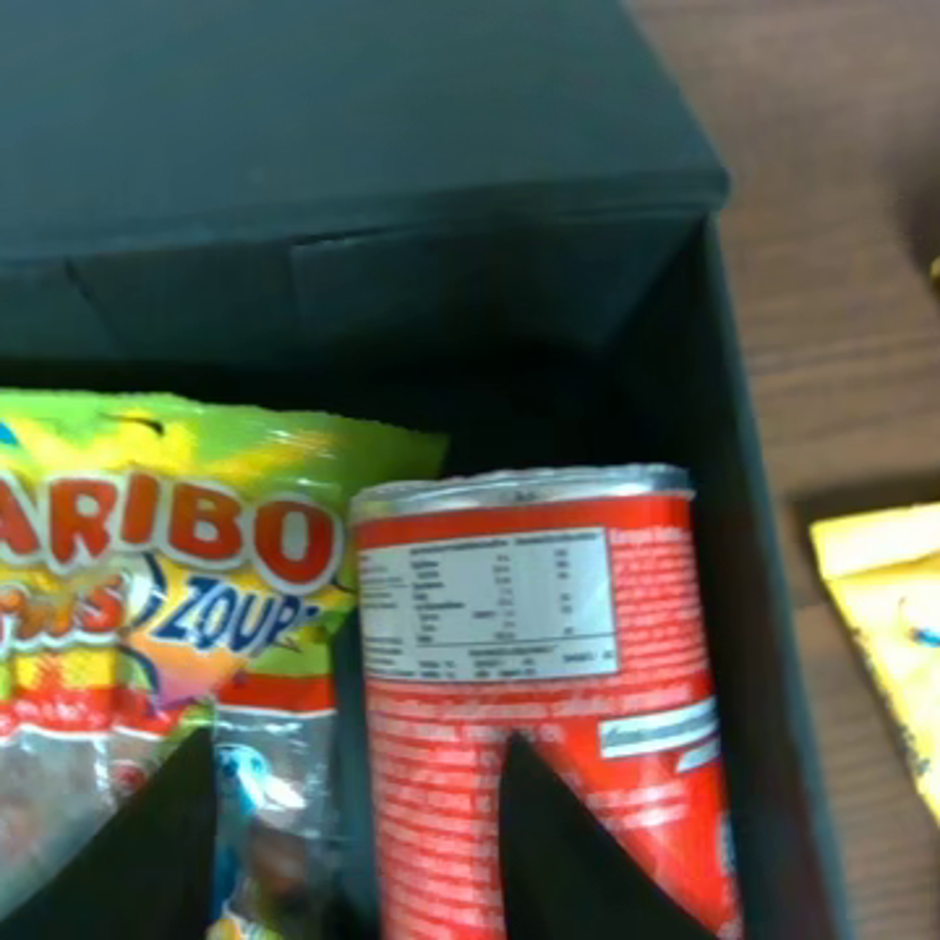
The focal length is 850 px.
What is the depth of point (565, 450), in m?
0.218
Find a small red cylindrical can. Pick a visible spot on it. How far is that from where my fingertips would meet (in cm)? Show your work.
Where the fingertips would meet: at (342, 771), depth ≈ 9.5 cm
Small red cylindrical can: at (533, 625), depth ≈ 14.3 cm
Forward = object depth − fingertip depth = 14.3 − 9.5 = 4.8 cm
Right of the fingertips ≈ 3.2 cm
Down from the fingertips ≈ -0.8 cm
Distance = √(forward² + right² + down²) = √(4.8² + 3.2² + (-0.8)²) = 5.8 cm
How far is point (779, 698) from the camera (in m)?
0.137
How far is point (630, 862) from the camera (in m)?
0.064
